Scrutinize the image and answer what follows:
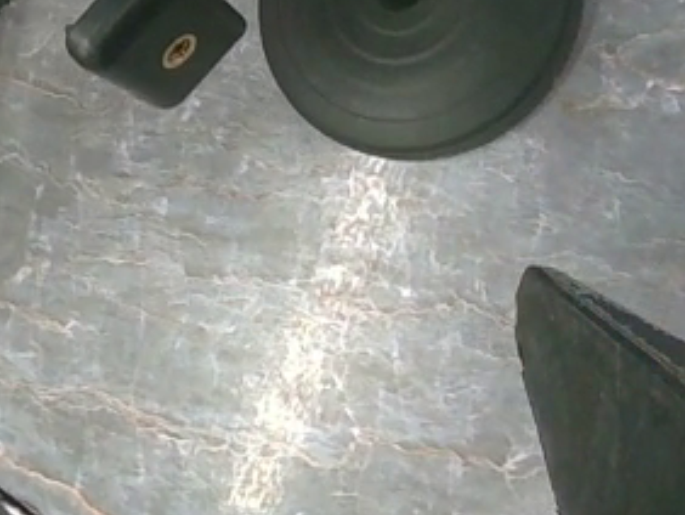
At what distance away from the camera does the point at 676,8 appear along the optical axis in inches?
11.92

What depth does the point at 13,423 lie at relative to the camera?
1.291ft

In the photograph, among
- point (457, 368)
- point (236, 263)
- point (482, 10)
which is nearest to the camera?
point (482, 10)

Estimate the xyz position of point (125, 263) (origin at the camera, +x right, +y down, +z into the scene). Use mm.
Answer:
(-86, 2, 373)

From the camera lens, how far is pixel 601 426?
11.9 centimetres

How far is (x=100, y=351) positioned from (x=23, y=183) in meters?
0.079

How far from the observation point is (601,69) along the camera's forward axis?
1.020 feet

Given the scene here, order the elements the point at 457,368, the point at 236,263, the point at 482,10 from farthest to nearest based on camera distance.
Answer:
1. the point at 236,263
2. the point at 457,368
3. the point at 482,10

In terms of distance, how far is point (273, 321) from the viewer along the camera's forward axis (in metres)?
0.353

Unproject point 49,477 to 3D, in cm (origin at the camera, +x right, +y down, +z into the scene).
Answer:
(-11.9, 8.9, 38.8)

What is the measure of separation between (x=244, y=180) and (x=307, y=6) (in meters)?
0.070

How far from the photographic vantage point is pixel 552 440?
0.139m

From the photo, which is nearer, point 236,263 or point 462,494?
point 462,494

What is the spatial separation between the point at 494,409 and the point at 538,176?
0.078 m

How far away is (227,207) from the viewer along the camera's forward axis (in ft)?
1.173

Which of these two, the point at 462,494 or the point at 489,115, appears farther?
the point at 462,494

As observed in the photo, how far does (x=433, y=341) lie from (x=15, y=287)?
17.8 centimetres

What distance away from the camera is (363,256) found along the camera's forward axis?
0.340 metres

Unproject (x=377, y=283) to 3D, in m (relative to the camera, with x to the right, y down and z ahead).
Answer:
(0.012, 0.008, 0.339)

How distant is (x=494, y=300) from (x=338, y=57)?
0.319ft

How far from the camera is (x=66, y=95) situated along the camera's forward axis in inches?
14.99

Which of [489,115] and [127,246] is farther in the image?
[127,246]

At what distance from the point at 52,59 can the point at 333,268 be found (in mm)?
151
